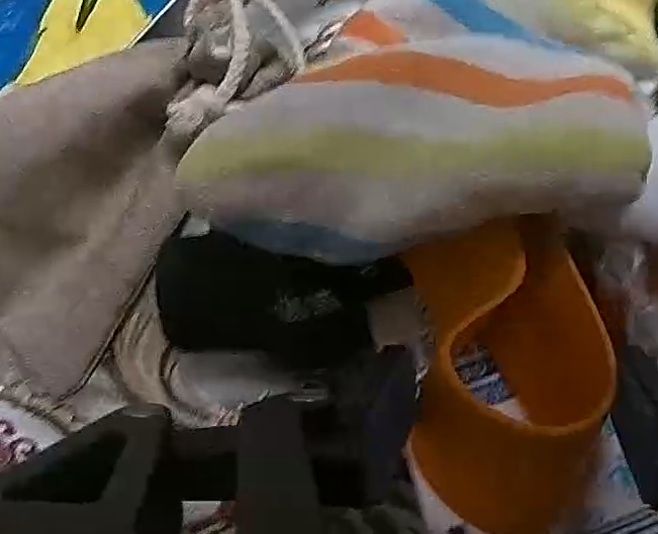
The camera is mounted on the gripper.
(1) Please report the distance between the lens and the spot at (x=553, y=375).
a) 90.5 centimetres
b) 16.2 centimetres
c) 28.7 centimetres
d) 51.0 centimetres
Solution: b
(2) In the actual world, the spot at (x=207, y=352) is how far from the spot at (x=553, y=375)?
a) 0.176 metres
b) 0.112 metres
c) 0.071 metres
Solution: b
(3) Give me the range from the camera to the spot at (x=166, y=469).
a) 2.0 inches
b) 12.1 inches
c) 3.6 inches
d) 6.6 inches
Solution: c
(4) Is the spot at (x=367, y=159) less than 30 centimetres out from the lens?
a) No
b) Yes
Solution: b
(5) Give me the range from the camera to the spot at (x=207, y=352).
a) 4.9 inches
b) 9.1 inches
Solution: b
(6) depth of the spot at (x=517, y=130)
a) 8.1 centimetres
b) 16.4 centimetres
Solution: b
